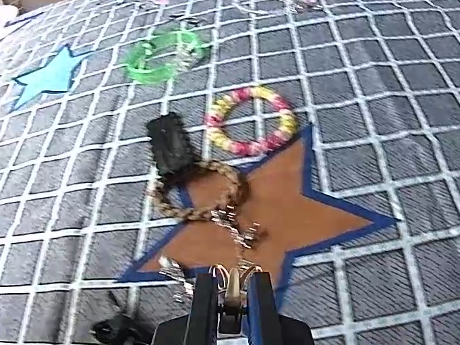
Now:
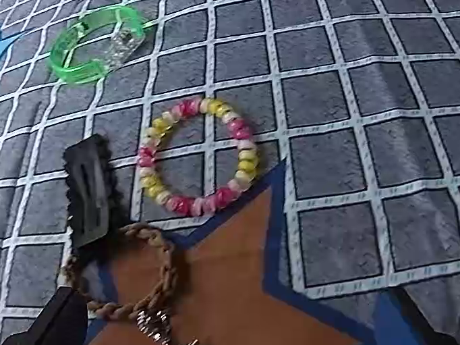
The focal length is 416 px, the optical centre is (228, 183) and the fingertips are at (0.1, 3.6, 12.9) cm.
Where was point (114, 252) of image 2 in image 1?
[190, 181]
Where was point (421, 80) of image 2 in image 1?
[405, 75]
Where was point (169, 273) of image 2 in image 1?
[237, 186]
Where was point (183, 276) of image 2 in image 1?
[245, 189]
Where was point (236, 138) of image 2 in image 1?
[279, 110]
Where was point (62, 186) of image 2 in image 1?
[145, 146]
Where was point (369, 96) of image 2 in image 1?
[369, 85]
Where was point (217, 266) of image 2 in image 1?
[269, 183]
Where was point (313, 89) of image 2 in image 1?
[330, 82]
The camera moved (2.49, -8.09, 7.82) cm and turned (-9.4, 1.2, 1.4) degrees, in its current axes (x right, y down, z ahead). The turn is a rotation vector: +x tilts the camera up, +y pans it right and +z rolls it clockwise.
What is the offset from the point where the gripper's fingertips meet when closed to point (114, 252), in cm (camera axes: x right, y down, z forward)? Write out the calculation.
Same point in image 1: (190, 181)
Lens distortion: small
Without the rotation = (190, 181) rotated by (9.4, -1.2, -1.4) degrees = (180, 113)
Parallax in y = 113 - 252 = -139 px
Pixels from centre = 113 - 183 = -70 px
Depth = (focal length * move down - pixels from centre * move ahead) / parallax = (416 * (-8.09) - (-70) * 7.82) / (-139) = (-3365.44 - (-547.4)) / (-139) = -2818.04 / (-139) = 20.3 cm
Right of the camera ~ -5.8 cm
Down from the camera ~ 3.5 cm
Offset = (right, down, depth) - fingertips = (-5.8, 3.5, 20.3) - (0.1, 3.6, 12.9) = (-5.9, -0.1, 7.4) cm
Is that point where the fingertips would close? no
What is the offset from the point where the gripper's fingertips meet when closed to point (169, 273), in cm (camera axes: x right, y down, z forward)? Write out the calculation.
Same point in image 1: (237, 186)
Lens distortion: small
Without the rotation = (237, 186) rotated by (9.4, -1.2, -1.4) degrees = (228, 117)
Parallax in y = 117 - 273 = -156 px
Pixels from centre = 117 - 183 = -66 px
Depth = (focal length * move down - pixels from centre * move ahead) / parallax = (416 * (-8.09) - (-66) * 7.82) / (-156) = (-3365.44 - (-516.12)) / (-156) = -2849.32 / (-156) = 18.3 cm
Right of the camera = (x - centre x) * depth / focal length = (169 - 228) * 18.3 / 416 = -2.6 cm
Down from the camera = (y - centre y) * depth / focal length = (273 - 183) * 18.3 / 416 = 4.0 cm
Offset = (right, down, depth) - fingertips = (-2.6, 4.0, 18.3) - (0.1, 3.6, 12.9) = (-2.7, 0.4, 5.4) cm
Is that point where the fingertips would close? no
